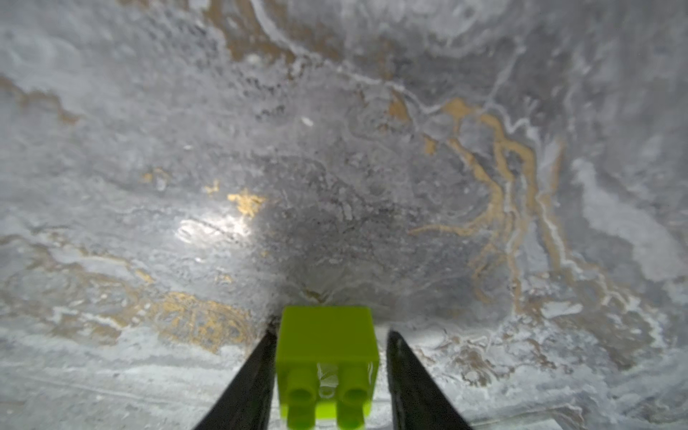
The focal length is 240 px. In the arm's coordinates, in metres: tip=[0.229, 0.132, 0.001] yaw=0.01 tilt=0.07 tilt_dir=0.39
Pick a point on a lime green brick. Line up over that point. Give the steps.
Lime green brick: at (328, 359)
Going straight down, the gripper lands at: (335, 347)
Gap right in the image ≈ -0.003 m
Gap up in the image ≈ 0.021 m, after correcting for the viewing angle (in raw pixels, the point is below the landing spot)
Image right, in the arm's axes = (cos(yaw), sin(yaw)) = (cos(0.01), sin(0.01)) = (1.000, 0.010)
Image up, in the arm's axes = (-sin(yaw), cos(yaw)) = (-0.010, 1.000)
Move = gap right × image right + gap up × image up = -0.003 × (1.000, 0.010) + 0.021 × (-0.010, 1.000) = (-0.003, 0.021) m
Goal = tip + move = (0.229, 0.132) + (-0.003, 0.021) = (0.226, 0.153) m
Distance to move = √((-0.003)² + 0.021²) = 0.021 m
Lined up already (within 0.02 m)? 0.021 ≥ 0.02, so no
